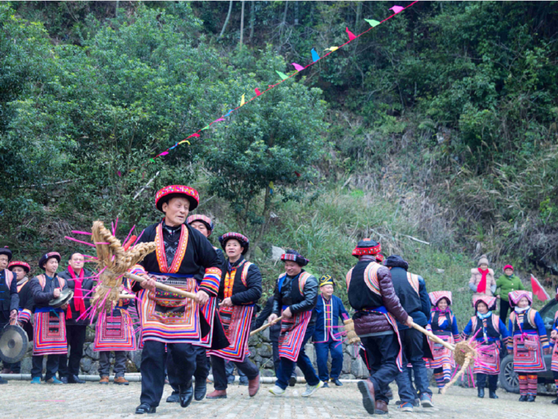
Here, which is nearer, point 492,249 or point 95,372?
point 95,372

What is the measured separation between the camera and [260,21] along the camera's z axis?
81.6 ft

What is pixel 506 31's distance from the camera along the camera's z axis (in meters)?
20.2

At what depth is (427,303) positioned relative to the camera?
293 inches

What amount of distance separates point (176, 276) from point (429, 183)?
1614 centimetres

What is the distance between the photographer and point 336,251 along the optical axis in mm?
14761

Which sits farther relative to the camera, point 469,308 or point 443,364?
point 469,308

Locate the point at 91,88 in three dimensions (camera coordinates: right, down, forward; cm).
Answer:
(-433, -279, 1364)

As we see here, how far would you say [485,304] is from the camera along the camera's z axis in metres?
9.79

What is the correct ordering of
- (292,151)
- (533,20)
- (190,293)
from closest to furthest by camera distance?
(190,293) → (292,151) → (533,20)

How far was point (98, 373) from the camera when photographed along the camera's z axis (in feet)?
32.9

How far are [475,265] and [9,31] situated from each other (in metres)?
13.5

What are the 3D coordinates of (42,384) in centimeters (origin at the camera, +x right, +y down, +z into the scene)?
(-330, 244, 819)

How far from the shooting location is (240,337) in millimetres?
6544

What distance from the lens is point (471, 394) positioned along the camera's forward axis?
34.3 ft

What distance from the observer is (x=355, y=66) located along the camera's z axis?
22.7 meters

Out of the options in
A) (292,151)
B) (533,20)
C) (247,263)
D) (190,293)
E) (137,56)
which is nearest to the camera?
(190,293)

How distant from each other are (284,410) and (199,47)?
13.2m

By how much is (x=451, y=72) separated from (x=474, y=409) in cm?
1569

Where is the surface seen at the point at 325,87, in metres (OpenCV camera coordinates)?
(1.77, -4.67, 22.82)

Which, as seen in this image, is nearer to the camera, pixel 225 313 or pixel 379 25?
pixel 225 313

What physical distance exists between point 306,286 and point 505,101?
15.0m

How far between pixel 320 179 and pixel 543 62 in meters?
8.38
